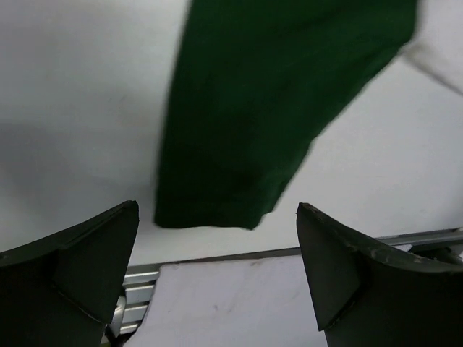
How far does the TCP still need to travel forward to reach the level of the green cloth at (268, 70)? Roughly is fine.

Still 6cm.

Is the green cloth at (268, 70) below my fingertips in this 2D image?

No.

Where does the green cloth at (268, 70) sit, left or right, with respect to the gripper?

Right!

